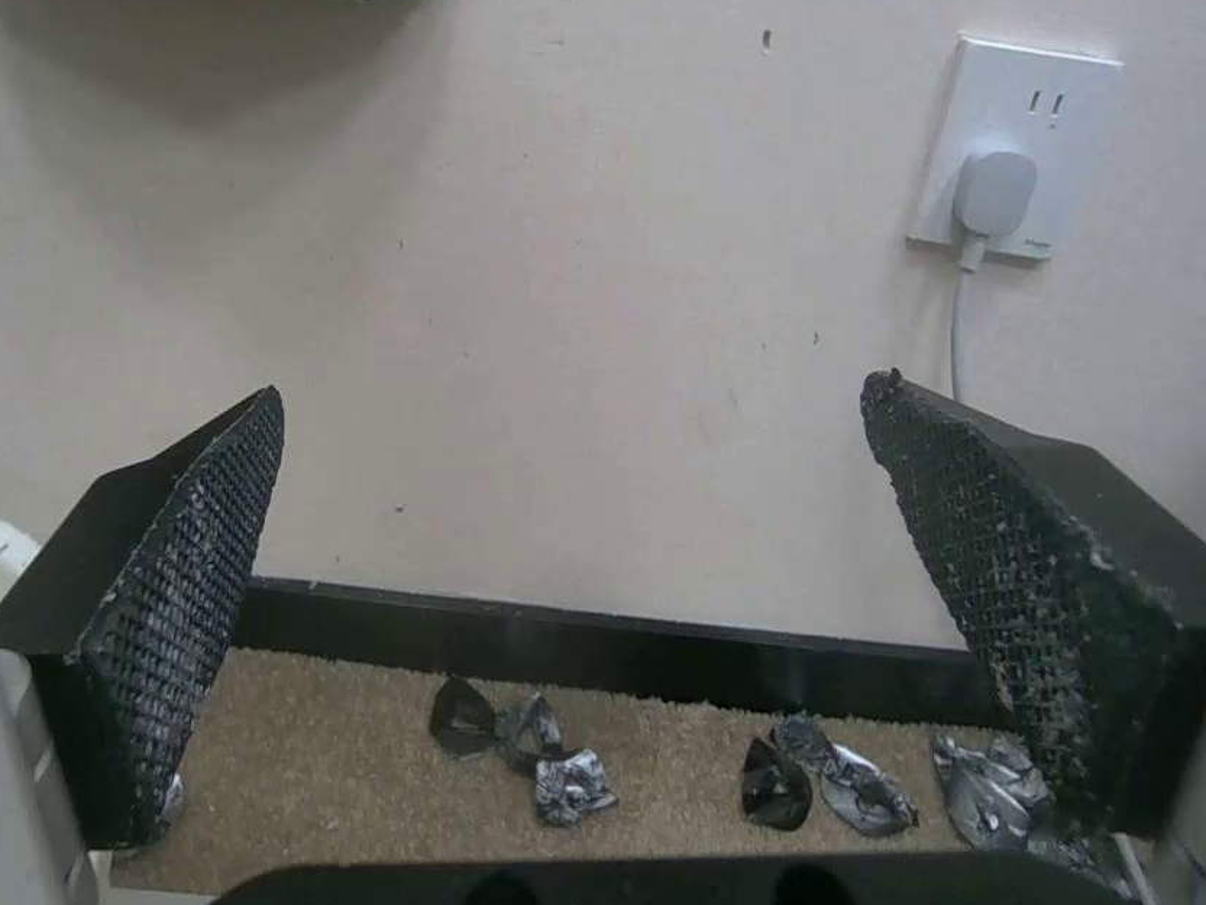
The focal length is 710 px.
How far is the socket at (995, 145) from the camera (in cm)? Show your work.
Real size ≈ 9.3 cm
Opposite edges: (938, 130), (1088, 169)
Size in pixels = √((1088 − 938)² + (169 − 130)²) = 155 px
Depth = focal length × real size ÷ size in pixels = 710 × 9.3 ÷ 155 = 42.6 cm
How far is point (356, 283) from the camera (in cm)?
46.4
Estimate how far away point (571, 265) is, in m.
0.452
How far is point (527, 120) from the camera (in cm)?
41.9
